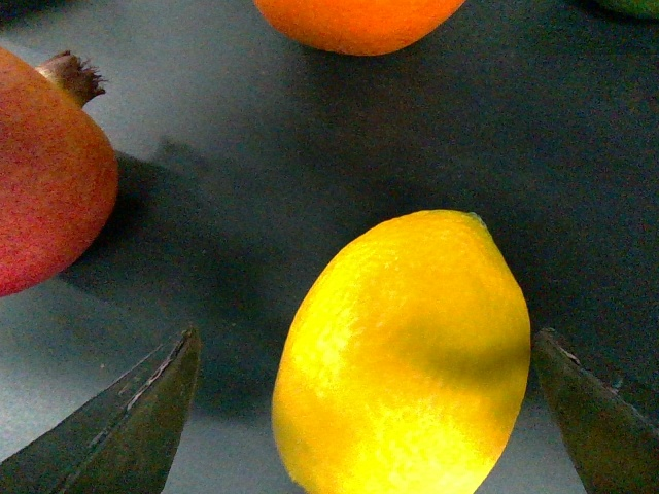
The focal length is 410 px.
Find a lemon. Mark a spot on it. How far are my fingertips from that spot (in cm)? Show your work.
Where the fingertips would meet: pixel (361, 344), depth ≈ 10.0 cm
Lemon: pixel (401, 355), depth ≈ 8.0 cm
Ahead = object depth - fingertip depth = 8.0 - 10.0 = -2.0 cm
Right of the fingertips ≈ 0.6 cm
Down from the fingertips ≈ -0.2 cm
Total distance = √(ahead² + right² + down²) = √((-2.0)² + 0.6² + (-0.2)²) = 2.1 cm
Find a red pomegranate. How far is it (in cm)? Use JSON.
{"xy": [46, 176], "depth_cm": 9.4}
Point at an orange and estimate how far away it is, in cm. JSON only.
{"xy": [354, 20], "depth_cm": 11.0}
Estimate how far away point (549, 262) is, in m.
0.133
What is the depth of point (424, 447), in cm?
7.9
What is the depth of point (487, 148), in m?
0.143
